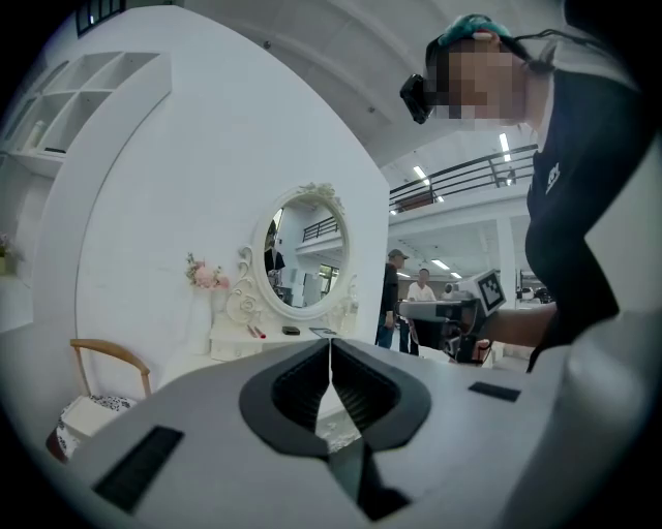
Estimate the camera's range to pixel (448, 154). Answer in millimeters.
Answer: Pixel (448, 154) sits about 2924 millimeters away.
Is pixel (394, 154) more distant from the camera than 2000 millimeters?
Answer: yes
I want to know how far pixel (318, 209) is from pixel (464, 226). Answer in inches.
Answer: It comes to 113.4 inches.
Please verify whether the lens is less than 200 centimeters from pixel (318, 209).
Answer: yes
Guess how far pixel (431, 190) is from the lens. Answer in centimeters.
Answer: 289.2 centimeters, roughly.
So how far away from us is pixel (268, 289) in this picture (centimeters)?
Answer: Looks like 62.3 centimeters.
